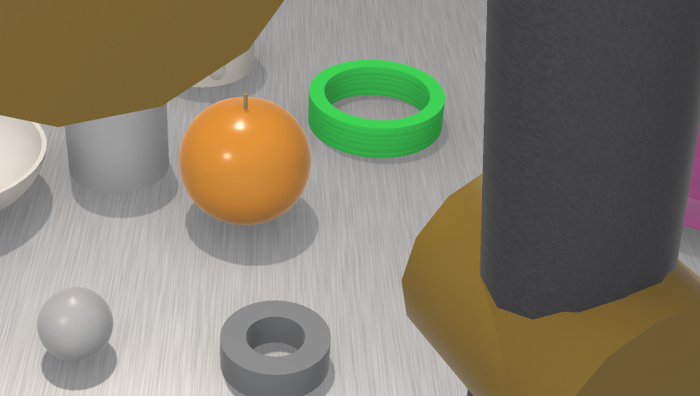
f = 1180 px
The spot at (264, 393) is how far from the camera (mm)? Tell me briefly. The camera is 620 millimetres from the spot at (264, 393).
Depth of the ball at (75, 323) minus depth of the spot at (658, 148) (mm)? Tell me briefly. by 234 millimetres
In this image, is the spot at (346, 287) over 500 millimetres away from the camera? yes
